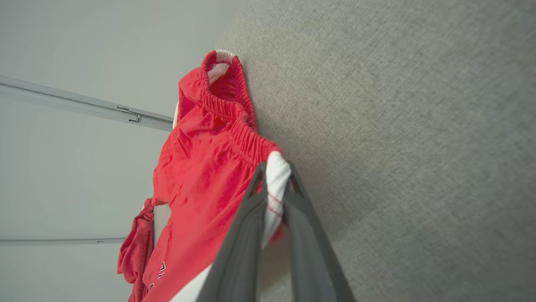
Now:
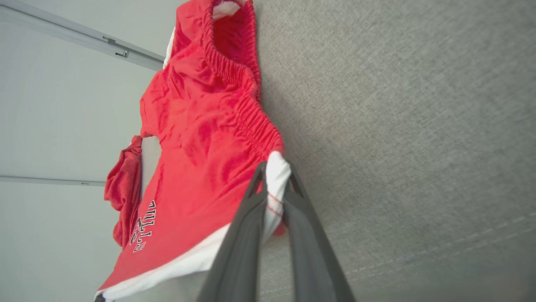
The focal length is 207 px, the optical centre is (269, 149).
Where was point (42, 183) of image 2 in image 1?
[59, 245]
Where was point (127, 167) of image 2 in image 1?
[139, 238]
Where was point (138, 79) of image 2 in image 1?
[150, 139]
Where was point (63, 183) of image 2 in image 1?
[79, 244]
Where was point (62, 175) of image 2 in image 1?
[78, 236]
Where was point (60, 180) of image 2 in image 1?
[76, 240]
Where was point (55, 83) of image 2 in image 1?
[73, 151]
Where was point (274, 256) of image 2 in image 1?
out of view
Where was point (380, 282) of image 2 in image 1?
out of view
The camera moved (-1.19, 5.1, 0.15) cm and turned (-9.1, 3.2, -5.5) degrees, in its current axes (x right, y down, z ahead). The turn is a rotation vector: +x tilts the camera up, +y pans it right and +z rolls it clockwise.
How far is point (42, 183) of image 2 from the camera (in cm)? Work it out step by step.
Same point in image 1: (59, 245)
Lens distortion: too large to triangulate
Depth by eye ≈ 97.6 cm
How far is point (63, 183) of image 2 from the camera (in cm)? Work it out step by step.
Same point in image 1: (79, 244)
Lens distortion: too large to triangulate
Depth by eye ≈ 103.9 cm
